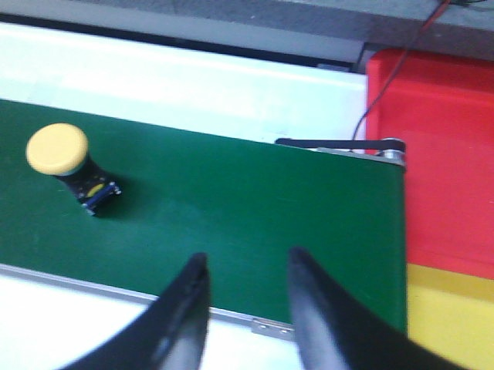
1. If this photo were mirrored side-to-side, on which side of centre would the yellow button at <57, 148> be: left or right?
right
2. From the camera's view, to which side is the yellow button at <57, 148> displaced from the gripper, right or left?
left
